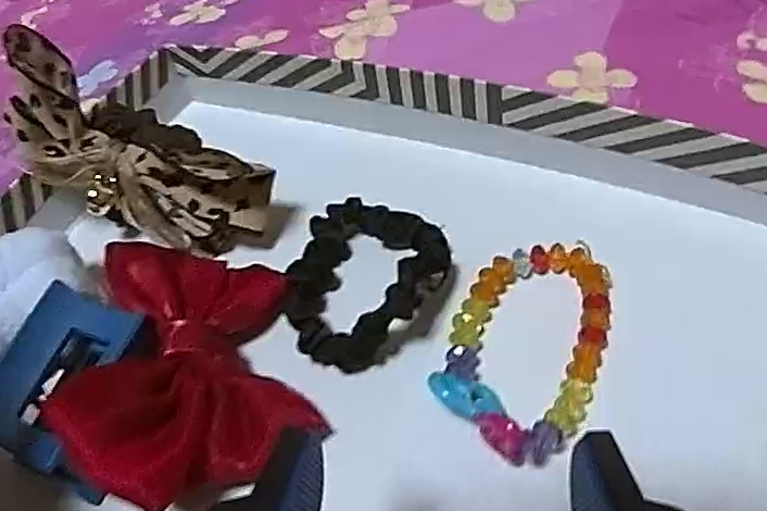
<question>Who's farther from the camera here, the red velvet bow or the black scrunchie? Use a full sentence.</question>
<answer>Comparing the black scrunchie and the red velvet bow, the more distant object is the black scrunchie.</answer>
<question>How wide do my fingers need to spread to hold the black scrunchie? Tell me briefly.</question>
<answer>The black scrunchie measures 6.1 cm across.</answer>
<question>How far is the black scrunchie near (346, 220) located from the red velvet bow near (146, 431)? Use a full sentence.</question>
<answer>The real-world distance between the black scrunchie near (346, 220) and the red velvet bow near (146, 431) is approximately 10.7 cm.</answer>
